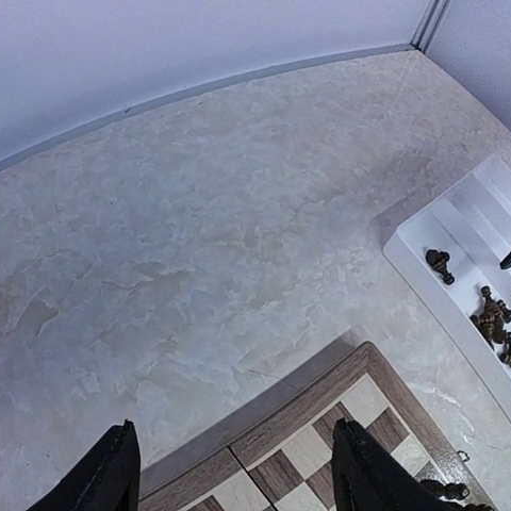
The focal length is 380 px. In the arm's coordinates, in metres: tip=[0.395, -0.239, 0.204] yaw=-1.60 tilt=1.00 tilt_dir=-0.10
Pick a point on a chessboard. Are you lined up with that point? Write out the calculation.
Chessboard: pixel (275, 467)
Spot straight below the gripper: (210, 452)
Error right in the picture: about 0.045 m
Error up in the picture: about -0.013 m
Picture right, in the arm's axes = (cos(yaw), sin(yaw)) = (cos(-1.60), sin(-1.60)) = (-0.029, -1.000)
Picture up, in the arm's axes = (-sin(yaw), cos(yaw)) = (1.000, -0.029)
Move = error right * picture right + error up * picture up = 0.045 * (-0.029, -1.000) + (-0.013) * (1.000, -0.029) = (-0.014, -0.045) m
Goal = tip + move = (0.395, -0.239) + (-0.014, -0.045) = (0.381, -0.284) m
Length of the move = sqrt((-0.014)^2 + (-0.045)^2) = 0.047 m
Lined up (within 0.02 m)? 0.047 >= 0.02, so no
